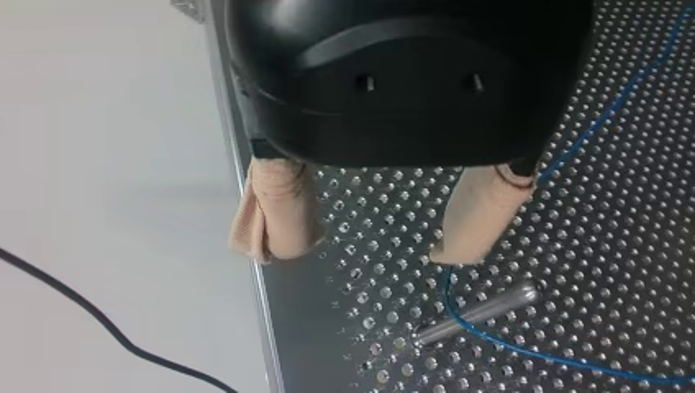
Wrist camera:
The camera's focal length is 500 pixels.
<question>Distance from camera: which is greater, the point at (612, 289) or the point at (168, 362)?</question>
<answer>That would be the point at (612, 289).</answer>
<question>Q: distance between the table located at (574, 287) and the point at (168, 362)?</question>
<answer>It comes to 0.338 meters.</answer>
<question>How far is the point at (585, 316) to the point at (612, 289)?</question>
<answer>Close to 0.042 meters.</answer>
<question>Which is closer to the camera if you compare the table located at (574, 287) and the point at (318, 364)?</question>
<answer>I'd say the point at (318, 364).</answer>
<question>Depth estimate for the point at (585, 316), please.</question>
<answer>It's roughly 0.430 meters from the lens.</answer>
<question>Could you figure out which of the point at (77, 25) and the point at (353, 313) is farther away?</question>
<answer>The point at (77, 25) is the farther one.</answer>
<question>distance the point at (77, 25) and the point at (353, 313)</question>
<answer>Looks like 0.358 meters.</answer>
